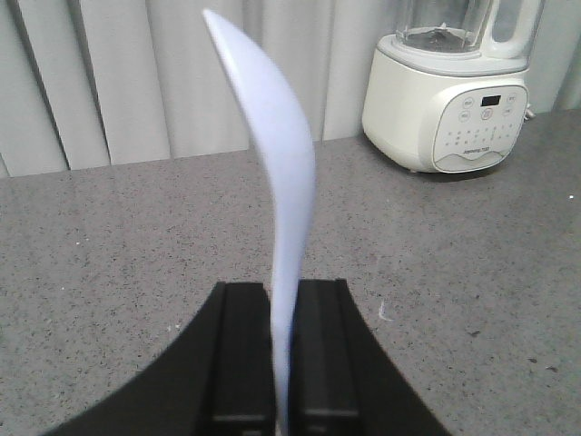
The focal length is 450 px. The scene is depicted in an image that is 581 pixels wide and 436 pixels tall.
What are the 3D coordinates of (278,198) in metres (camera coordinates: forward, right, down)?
(0.106, 0.000, 0.000)

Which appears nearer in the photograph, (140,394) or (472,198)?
(140,394)

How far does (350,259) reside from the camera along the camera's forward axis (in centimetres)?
54.3

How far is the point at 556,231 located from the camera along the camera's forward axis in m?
0.60

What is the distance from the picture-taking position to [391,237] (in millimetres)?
580

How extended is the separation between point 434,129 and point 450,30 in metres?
0.15

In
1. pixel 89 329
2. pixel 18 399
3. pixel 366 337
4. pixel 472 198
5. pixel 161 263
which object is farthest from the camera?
pixel 472 198

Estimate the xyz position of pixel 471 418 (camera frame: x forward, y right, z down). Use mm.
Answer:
(384, 163, 187)

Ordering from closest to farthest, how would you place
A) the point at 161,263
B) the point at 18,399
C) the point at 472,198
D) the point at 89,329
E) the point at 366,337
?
1. the point at 366,337
2. the point at 18,399
3. the point at 89,329
4. the point at 161,263
5. the point at 472,198

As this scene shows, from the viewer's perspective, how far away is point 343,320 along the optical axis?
3.84 inches

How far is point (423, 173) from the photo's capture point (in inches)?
28.03

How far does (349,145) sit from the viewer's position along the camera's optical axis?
0.78m

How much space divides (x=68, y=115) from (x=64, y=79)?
0.05m

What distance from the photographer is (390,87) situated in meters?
0.67

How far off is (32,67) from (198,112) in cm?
23.4

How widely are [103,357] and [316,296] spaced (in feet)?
1.25

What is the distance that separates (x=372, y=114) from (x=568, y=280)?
358mm

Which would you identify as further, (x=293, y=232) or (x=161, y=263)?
(x=161, y=263)

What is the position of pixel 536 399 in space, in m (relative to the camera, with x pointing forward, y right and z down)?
(0.399, 0.228, 0.178)

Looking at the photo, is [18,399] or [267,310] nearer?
[267,310]

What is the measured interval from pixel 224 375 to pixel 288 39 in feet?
2.17

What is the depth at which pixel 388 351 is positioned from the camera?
437 millimetres

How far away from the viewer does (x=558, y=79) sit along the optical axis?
0.89 meters
